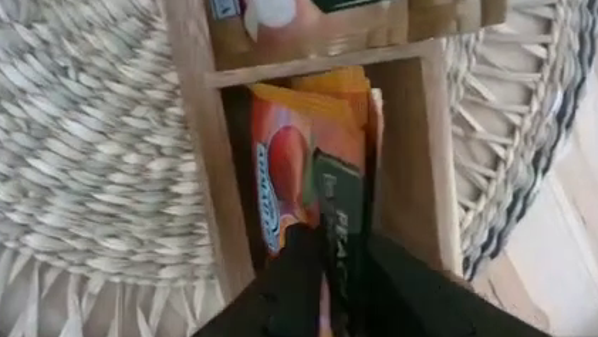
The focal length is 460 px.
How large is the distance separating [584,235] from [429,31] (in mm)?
182

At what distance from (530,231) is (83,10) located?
222mm

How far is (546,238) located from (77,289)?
0.218 m

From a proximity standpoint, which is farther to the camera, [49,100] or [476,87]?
[476,87]

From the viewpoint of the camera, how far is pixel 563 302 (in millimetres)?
245

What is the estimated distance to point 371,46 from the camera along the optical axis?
0.400 feet

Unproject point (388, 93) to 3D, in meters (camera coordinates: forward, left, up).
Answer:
(0.127, -0.025, 0.021)

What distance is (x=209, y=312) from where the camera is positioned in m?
0.187

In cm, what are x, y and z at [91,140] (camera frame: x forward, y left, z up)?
(16.4, 7.5, 1.0)

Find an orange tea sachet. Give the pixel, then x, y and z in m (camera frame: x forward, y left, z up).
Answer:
(294, 177), at (0.107, 0.001, -0.002)

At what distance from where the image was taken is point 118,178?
6.65 inches

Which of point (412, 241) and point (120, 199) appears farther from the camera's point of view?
point (120, 199)

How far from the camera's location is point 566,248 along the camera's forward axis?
240 mm

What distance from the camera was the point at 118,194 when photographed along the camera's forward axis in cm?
17.0

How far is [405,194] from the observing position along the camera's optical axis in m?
0.130

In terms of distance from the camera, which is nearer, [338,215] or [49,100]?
[338,215]

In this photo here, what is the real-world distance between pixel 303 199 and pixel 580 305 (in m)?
0.219

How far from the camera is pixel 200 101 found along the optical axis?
0.125 meters
